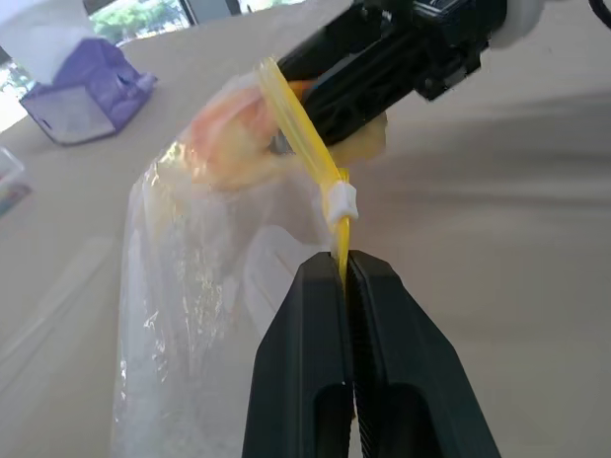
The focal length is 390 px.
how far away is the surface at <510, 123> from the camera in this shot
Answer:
The depth is 24.1cm.
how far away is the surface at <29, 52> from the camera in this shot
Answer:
The depth is 36.3cm.
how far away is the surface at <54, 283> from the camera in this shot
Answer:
The depth is 25.1cm.
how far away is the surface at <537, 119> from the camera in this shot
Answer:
The depth is 23.8cm.
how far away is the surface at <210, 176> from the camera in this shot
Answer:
The depth is 19.5cm.
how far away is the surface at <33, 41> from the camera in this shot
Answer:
The depth is 36.8cm.
